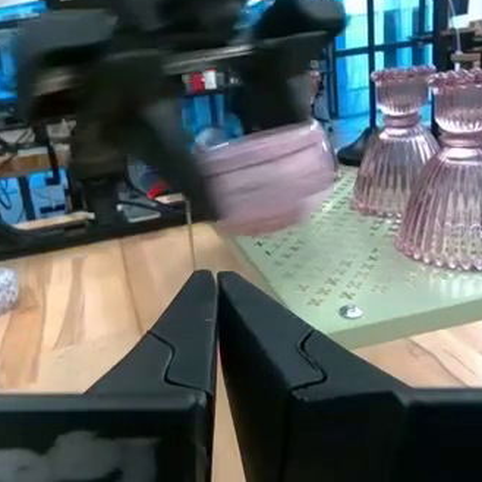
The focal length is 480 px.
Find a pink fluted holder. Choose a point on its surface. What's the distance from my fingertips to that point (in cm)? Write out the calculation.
Where the fingertips would meet: pixel (224, 297), depth ≈ 10.9 cm
Pink fluted holder: pixel (469, 232), depth ≈ 23.0 cm
Ahead = object depth - fingertip depth = 23.0 - 10.9 = 12.1 cm
Right of the fingertips ≈ 13.1 cm
Down from the fingertips ≈ -1.1 cm
Straight-line distance = √(ahead² + right² + down²) = √(12.1² + 13.1² + (-1.1)²) = 17.9 cm
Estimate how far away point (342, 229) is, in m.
0.304
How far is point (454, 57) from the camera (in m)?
3.595
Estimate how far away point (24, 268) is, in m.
0.676
